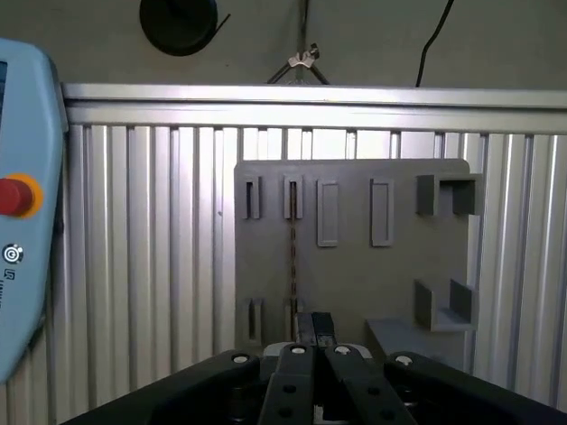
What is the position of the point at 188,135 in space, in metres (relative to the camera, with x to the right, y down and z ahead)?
(-0.085, -0.068, 0.318)

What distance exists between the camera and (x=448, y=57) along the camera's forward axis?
107.7 cm

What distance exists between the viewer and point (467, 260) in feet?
1.04

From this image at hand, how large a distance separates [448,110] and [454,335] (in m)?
0.20

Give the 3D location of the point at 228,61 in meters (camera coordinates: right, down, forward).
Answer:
(-0.168, -0.464, 1.098)

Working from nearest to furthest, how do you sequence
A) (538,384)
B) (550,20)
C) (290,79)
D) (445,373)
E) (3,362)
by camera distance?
1. (445,373)
2. (3,362)
3. (538,384)
4. (290,79)
5. (550,20)

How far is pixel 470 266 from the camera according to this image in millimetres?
324

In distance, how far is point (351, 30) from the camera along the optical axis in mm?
1076

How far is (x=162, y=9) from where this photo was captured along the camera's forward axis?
1.05 metres

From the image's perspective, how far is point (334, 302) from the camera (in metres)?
0.32

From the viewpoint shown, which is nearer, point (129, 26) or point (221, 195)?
point (221, 195)

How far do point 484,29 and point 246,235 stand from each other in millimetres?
1140

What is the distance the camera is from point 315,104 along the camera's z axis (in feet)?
1.04

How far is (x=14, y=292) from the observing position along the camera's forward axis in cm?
29.6

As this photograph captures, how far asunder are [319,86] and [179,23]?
3.067ft

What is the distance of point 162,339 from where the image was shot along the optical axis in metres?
0.33

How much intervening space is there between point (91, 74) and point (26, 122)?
0.99 meters

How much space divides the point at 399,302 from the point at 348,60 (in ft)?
3.09

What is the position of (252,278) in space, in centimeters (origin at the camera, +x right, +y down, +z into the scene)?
(-2.8, 5.9, 31.8)

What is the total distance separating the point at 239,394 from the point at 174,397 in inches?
0.87

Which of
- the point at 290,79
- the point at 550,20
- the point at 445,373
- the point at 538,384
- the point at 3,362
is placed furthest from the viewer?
the point at 550,20

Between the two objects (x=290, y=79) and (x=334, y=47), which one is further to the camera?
(x=334, y=47)

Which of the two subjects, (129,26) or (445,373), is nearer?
(445,373)
